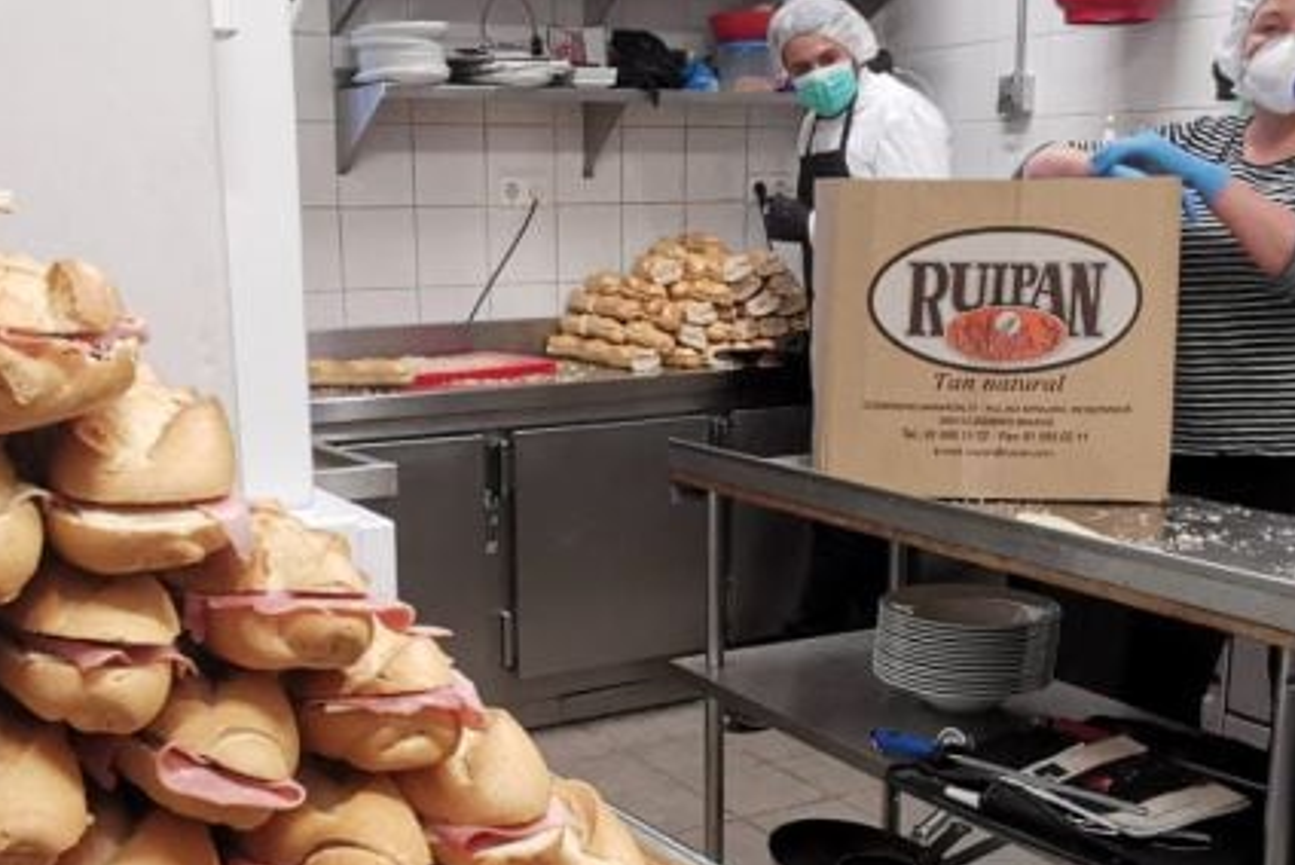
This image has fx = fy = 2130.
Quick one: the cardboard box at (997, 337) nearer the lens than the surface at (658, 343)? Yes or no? yes
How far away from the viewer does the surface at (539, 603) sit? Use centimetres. about 458.3 cm
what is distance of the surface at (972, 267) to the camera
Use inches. about 101.0 in
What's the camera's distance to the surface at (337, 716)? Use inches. about 47.2 in
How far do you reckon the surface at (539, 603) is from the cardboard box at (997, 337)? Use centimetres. about 208.6 cm
